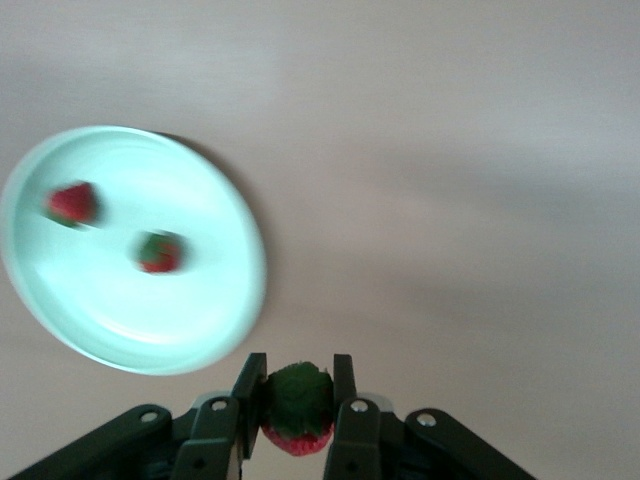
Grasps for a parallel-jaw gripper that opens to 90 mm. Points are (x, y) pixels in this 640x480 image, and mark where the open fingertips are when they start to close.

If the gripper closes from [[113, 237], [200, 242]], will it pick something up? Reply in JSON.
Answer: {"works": false, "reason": "slips"}

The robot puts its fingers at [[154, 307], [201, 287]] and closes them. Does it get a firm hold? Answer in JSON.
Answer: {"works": false, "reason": "misses"}

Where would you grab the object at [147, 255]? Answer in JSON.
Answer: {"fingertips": [[125, 253], [191, 253]]}

